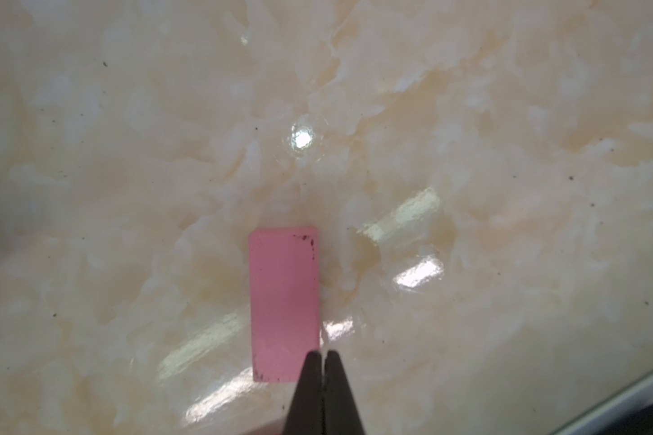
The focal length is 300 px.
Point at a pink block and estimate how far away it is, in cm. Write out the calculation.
Position in the image: (282, 250)
Edges: (250, 305), (318, 303)
Size in the image = sqrt((318 - 250)^2 + (305 - 303)^2) = 68 px
Real size ≈ 2.9 cm
Depth = focal length * real size / size in the image = 300 * 2.9 / 68 = 12.8 cm
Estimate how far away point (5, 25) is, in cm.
13.8
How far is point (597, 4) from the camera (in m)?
0.142
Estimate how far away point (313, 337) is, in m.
0.129
